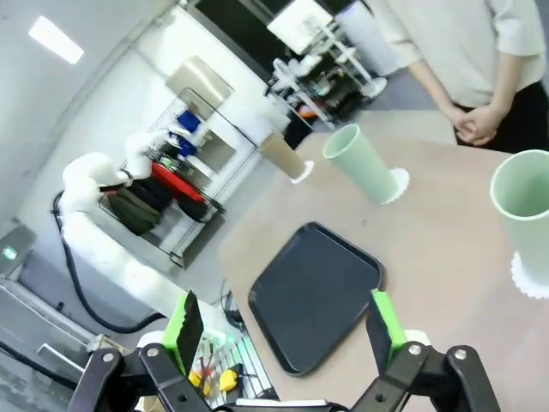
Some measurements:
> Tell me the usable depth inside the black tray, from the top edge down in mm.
13
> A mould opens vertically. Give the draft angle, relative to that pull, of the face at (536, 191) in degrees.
6
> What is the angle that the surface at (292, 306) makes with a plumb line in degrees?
89
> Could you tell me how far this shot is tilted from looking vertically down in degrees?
66
